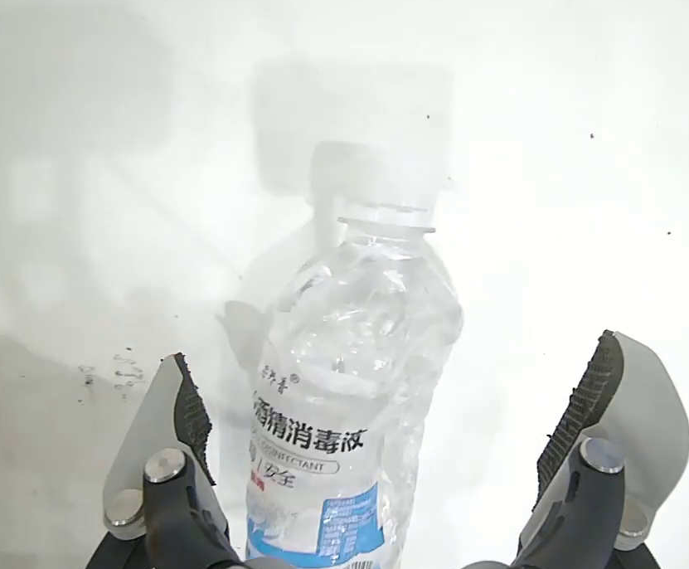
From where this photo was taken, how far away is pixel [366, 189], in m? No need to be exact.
0.16 m.
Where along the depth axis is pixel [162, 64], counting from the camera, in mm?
139 mm, roughly.
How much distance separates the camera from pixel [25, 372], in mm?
Depth: 162 mm.
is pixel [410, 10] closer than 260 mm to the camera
Yes.
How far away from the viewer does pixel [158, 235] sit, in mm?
Depth: 153 mm.
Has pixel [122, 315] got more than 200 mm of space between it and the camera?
No.
